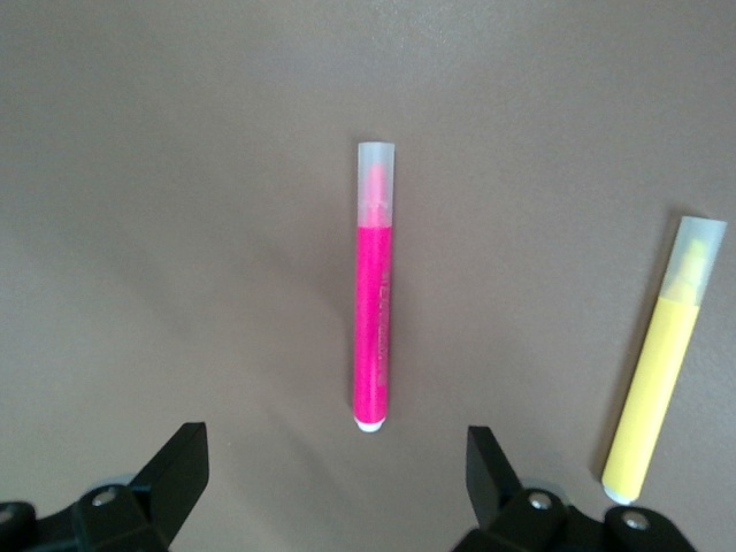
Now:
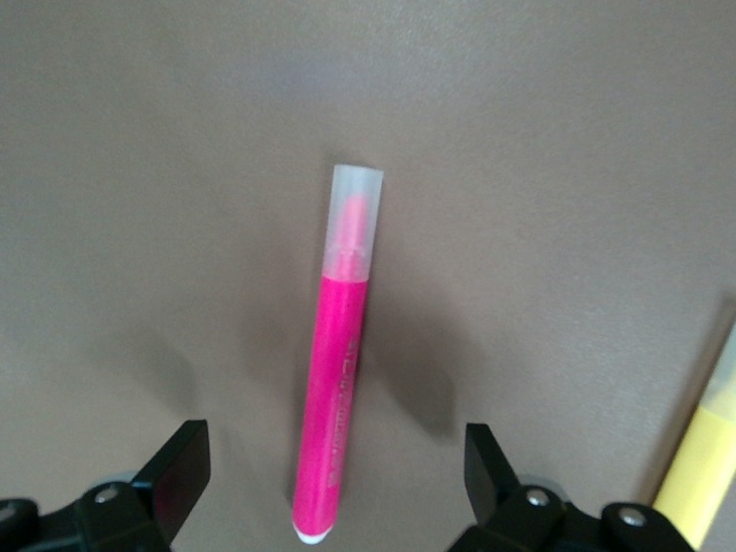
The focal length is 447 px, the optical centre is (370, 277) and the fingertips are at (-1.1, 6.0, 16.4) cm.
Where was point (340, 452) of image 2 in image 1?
[384, 358]
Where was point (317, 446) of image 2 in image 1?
[367, 353]
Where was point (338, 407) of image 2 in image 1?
[379, 323]
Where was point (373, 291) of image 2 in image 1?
[396, 234]
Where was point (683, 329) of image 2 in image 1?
[640, 237]
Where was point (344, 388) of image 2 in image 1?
[382, 308]
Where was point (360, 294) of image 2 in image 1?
[387, 236]
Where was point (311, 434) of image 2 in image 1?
[361, 344]
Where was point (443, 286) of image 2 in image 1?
[449, 225]
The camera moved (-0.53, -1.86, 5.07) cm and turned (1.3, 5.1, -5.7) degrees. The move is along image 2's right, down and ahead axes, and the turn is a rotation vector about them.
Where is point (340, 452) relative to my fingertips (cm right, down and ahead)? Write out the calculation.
Same point in image 1: (384, 358)
Lens distortion: small
With the camera's turn undone = (384, 358) rotated by (-1.3, -5.1, 5.7) degrees = (336, 368)
Parallax in y = 368 − 452 = -84 px
Pixels from centre = 368 − 277 = 91 px
Depth = (focal length × move down − pixels from centre × move ahead) / parallax = (447 × (-1.86) − 91 × 5.07) / (-84) = (-831.42 − 461.37) / (-84) = -1292.79 / (-84) = 15.4 cm
Right of the camera = (x − centre x) × depth / focal length = (340 − 370) × 15.4 / 447 = -1.0 cm
Down from the camera = (y − centre y) × depth / focal length = (452 − 277) × 15.4 / 447 = 6.0 cm
From the fingertips = (right, down, depth) − fingertips = (-1.0, 6.0, 15.4) − (-1.1, 6.0, 16.4) = (0.1, 0.0, -1.0) cm
Between the fingers? yes
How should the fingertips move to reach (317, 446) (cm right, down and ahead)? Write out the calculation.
Same point in image 1: (367, 353)
Lens distortion: small
With the camera's turn undone = (367, 353) rotated by (-1.3, -5.1, 5.7) degrees = (319, 361)
Parallax in y = 361 − 446 = -85 px
Pixels from centre = 361 − 277 = 84 px
Depth = (focal length × move down − pixels from centre × move ahead) / parallax = (447 × (-1.86) − 84 × 5.07) / (-85) = (-831.42 − 425.88) / (-85) = -1257.3 / (-85) = 14.8 cm
Right of the camera = (x − centre x) × depth / focal length = (317 − 370) × 14.8 / 447 = -1.8 cm
Down from the camera = (y − centre y) × depth / focal length = (446 − 277) × 14.8 / 447 = 5.6 cm
From the fingertips = (right, down, depth) − fingertips = (-1.8, 5.6, 14.8) − (-1.1, 6.0, 16.4) = (-0.7, -0.4, -1.6) cm
Between the fingers? yes
